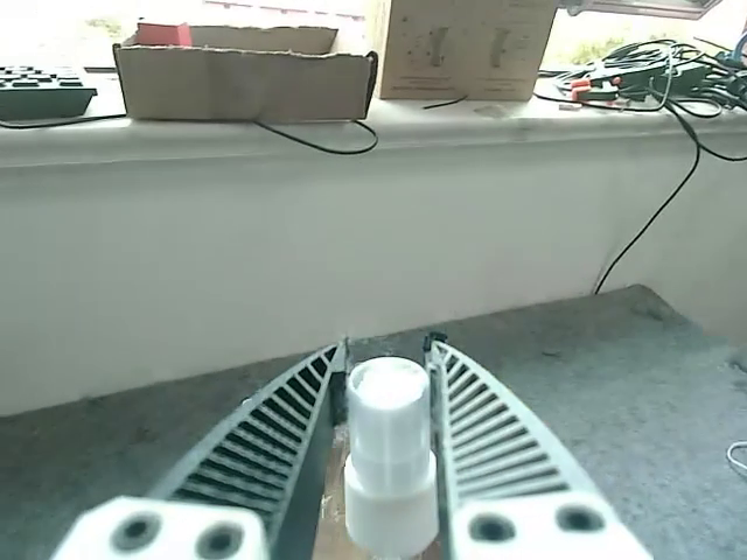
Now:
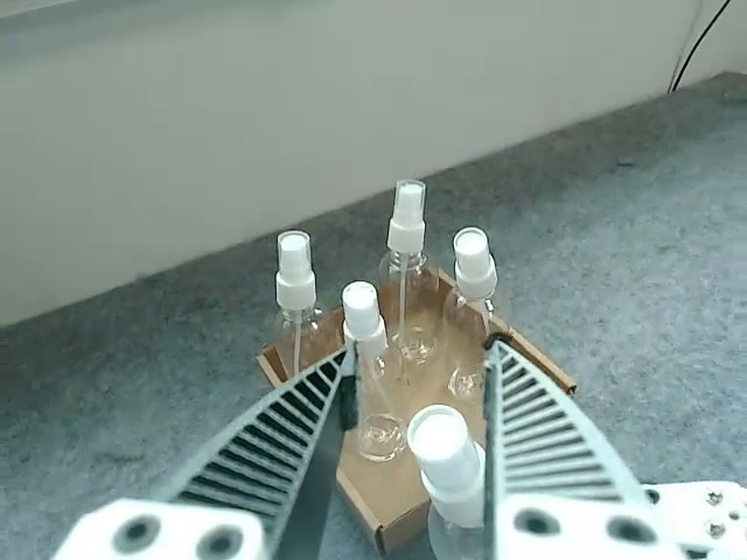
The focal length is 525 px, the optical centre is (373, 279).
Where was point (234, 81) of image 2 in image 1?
[221, 237]
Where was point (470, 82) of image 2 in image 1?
[425, 264]
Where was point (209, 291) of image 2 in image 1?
[152, 422]
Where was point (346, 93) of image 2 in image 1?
[317, 260]
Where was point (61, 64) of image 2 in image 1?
[70, 204]
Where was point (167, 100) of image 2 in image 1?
[157, 245]
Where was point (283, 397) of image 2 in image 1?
on the gripper
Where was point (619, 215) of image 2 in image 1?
[541, 402]
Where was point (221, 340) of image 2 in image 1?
[154, 477]
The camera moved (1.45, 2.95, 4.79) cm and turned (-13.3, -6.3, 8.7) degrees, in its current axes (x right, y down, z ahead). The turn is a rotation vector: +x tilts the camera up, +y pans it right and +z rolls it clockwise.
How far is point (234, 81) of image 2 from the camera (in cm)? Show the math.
In image 1: (221, 237)
Lens distortion: small
Corrected for the turn = (221, 237) rotated by (13.3, 6.3, -8.7) degrees = (263, 133)
Parallax in y = 133 - 81 = 52 px
Pixels from centre = 133 - 279 = -146 px
Depth = (focal length × move down - pixels from centre × move ahead) / parallax = (525 × 2.95 - (-146) × 4.79) / 52 = (1548.75 - (-699.34)) / 52 = 2248.09 / 52 = 43.2 cm
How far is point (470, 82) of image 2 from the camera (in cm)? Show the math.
In image 1: (425, 264)
Lens distortion: small
Corrected for the turn = (425, 264) rotated by (13.3, 6.3, -8.7) degrees = (475, 125)
Parallax in y = 125 - 82 = 43 px
Pixels from centre = 125 - 279 = -154 px
Depth = (focal length × move down - pixels from centre × move ahead) / parallax = (525 × 2.95 - (-154) × 4.79) / 43 = (1548.75 - (-737.66)) / 43 = 2286.41 / 43 = 53.2 cm
